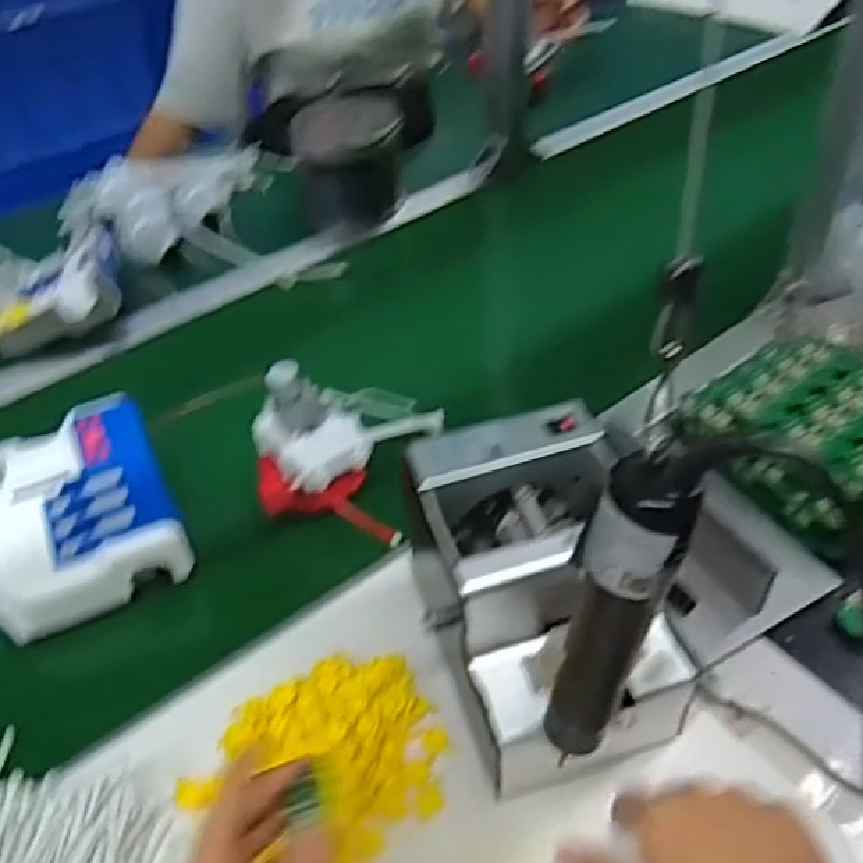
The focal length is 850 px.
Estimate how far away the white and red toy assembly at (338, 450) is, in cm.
68.4
